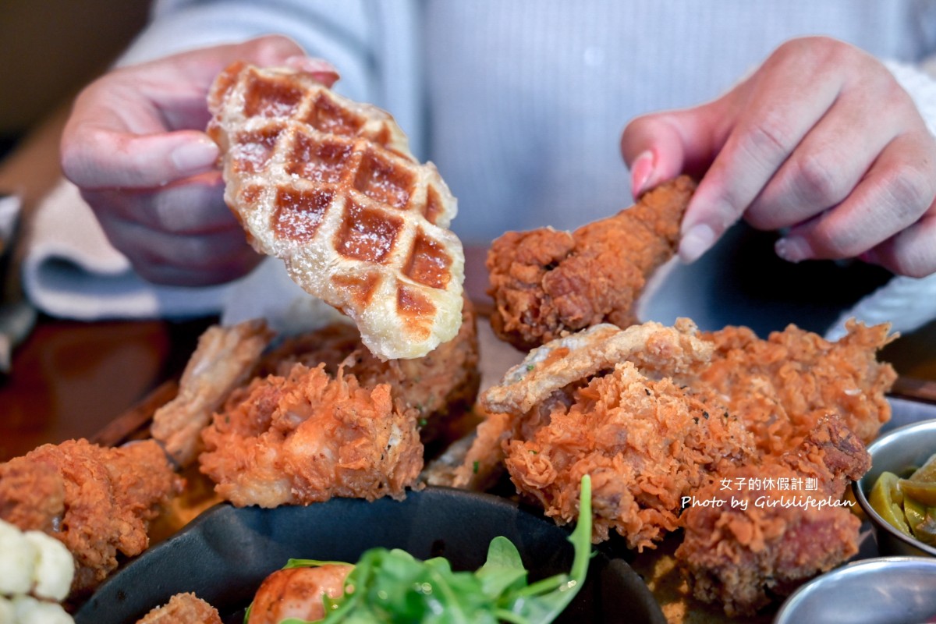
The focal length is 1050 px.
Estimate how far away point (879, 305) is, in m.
0.456
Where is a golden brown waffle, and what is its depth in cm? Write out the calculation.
Pixel: (340, 206)
Opposite edges: (228, 69), (452, 335)
Size in pixels = sqrt((452 - 228)^2 + (335 - 69)^2) = 348 px
True size: about 12.0 cm
Depth = focal length * true size / size in pixels = 1050 * 12.0 / 348 = 36.2 cm
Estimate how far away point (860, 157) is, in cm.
39.0
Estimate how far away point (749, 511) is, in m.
0.305
